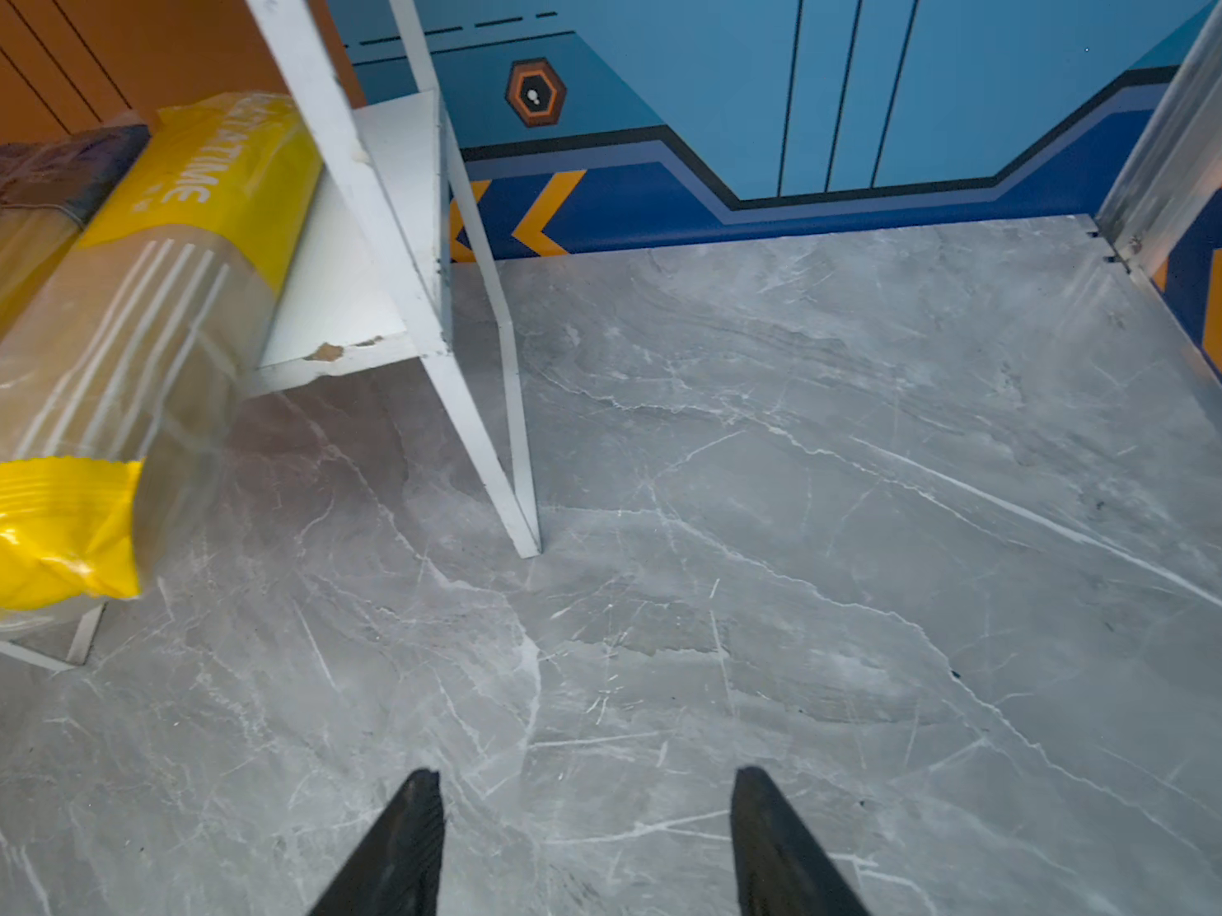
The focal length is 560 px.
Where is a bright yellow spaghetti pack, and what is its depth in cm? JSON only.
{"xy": [63, 471], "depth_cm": 12.9}
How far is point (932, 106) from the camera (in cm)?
40.3
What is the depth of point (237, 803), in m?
0.28
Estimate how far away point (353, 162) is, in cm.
15.2
